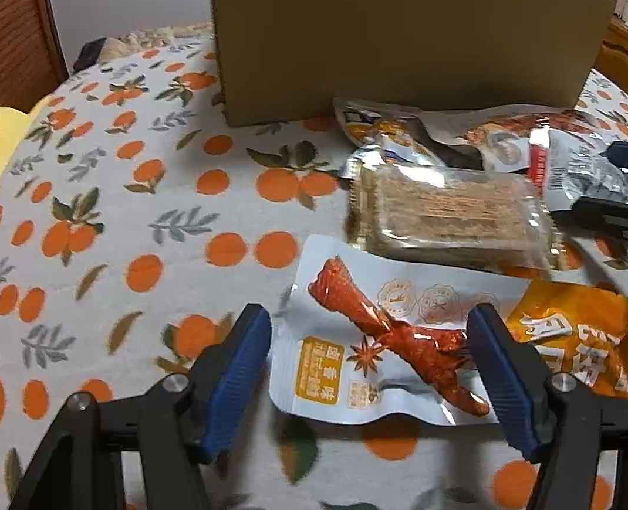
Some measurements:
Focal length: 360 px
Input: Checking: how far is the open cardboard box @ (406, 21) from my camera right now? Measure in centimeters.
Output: Approx. 17.9 cm
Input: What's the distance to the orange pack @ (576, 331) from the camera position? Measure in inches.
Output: Approx. 4.5 in
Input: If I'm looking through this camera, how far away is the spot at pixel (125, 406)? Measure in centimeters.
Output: Approx. 7.6 cm
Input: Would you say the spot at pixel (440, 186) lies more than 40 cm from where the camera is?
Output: No
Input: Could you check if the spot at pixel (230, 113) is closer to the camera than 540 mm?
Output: Yes
